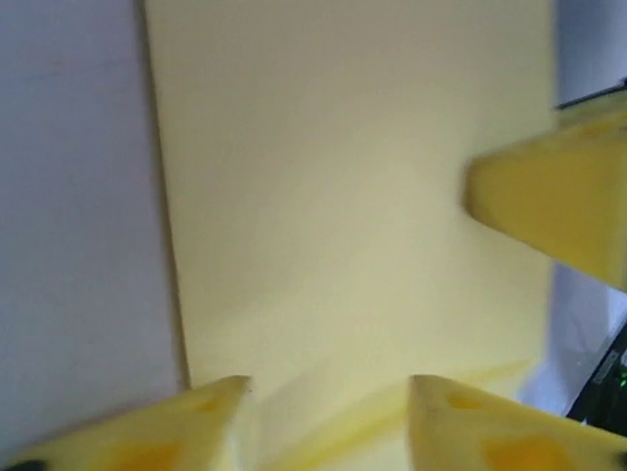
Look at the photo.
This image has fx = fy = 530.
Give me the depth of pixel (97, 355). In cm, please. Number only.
8.8
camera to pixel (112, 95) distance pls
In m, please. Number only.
0.077
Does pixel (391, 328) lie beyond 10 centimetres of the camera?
Yep.
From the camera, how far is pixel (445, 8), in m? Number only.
0.118
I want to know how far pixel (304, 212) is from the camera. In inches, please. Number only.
4.4
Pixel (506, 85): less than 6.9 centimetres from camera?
Nope.
